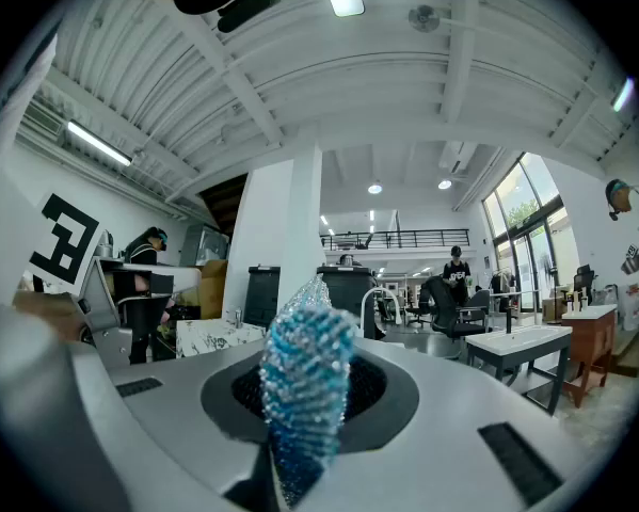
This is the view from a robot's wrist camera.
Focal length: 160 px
The camera is separated from pixel (x=198, y=133) by 148 cm.
Comparing pixel (x=216, y=233) and pixel (x=422, y=165), the smaller distance from the camera belongs to pixel (x=216, y=233).
Seen from the camera, pixel (x=238, y=250) lies at a depth of 171 cm.
Seen from the camera, pixel (x=412, y=250) lies at a depth of 568 cm.
